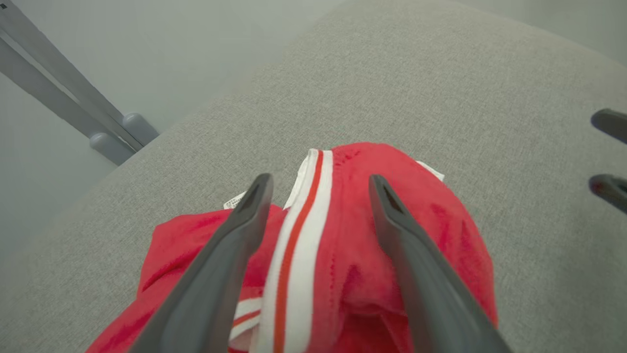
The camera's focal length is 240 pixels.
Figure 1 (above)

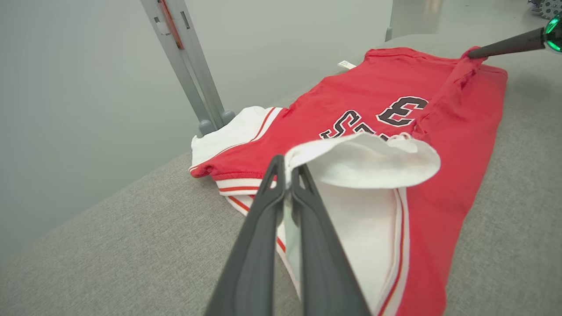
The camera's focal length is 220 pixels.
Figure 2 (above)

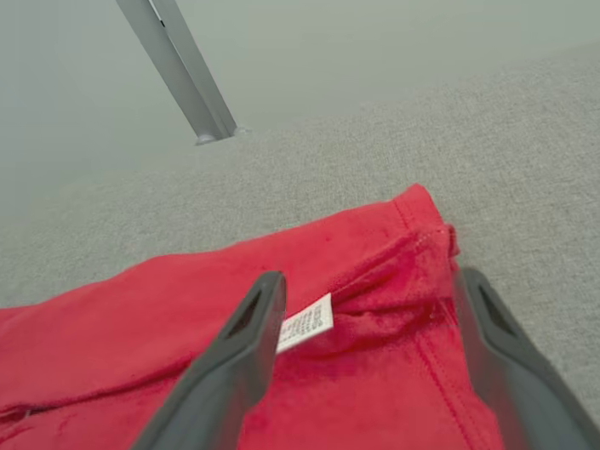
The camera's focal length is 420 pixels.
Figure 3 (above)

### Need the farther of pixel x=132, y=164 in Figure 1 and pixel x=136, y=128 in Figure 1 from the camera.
Pixel x=136, y=128 in Figure 1

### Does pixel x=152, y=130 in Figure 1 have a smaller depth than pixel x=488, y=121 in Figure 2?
No

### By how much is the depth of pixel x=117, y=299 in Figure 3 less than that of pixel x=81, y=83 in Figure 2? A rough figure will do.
7 inches

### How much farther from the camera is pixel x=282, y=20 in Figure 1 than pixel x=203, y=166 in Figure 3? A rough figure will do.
11 inches

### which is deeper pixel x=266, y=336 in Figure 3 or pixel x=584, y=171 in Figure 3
Pixel x=584, y=171 in Figure 3

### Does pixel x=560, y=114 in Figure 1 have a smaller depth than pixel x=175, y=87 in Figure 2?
Yes

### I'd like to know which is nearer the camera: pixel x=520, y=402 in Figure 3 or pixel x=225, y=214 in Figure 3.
Pixel x=520, y=402 in Figure 3

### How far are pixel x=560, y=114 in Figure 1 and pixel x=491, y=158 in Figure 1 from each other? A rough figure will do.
~5 inches

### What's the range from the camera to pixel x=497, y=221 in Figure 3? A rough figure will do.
~8 inches

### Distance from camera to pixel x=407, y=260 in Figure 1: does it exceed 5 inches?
No

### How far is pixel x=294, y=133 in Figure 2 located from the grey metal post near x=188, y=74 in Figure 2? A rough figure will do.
~16 inches

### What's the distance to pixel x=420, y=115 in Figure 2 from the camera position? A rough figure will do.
~10 inches

